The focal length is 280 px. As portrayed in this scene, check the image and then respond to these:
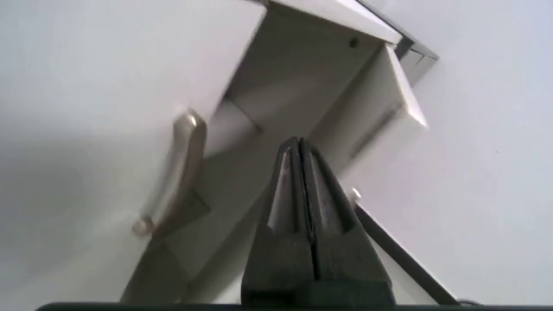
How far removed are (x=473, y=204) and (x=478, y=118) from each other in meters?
0.360

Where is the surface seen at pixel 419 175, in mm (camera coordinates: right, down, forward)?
(675, 75, 1288)

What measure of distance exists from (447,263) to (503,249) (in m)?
0.216

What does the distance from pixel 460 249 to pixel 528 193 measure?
1.115 ft

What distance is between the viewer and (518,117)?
41.49 inches

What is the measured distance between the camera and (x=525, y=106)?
1019 millimetres

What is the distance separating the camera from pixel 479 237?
1165 mm

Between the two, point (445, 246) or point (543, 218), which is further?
point (445, 246)

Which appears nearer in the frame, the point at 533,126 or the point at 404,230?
the point at 533,126

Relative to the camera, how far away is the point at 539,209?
965 millimetres

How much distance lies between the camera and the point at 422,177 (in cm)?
128.2

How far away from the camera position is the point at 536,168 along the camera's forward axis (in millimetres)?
1025

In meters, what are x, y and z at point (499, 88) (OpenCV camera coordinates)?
(0.844, -0.265, 1.026)

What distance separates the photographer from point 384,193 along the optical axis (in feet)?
4.471

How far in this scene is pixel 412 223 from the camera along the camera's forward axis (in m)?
1.309

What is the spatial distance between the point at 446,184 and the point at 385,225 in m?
0.324
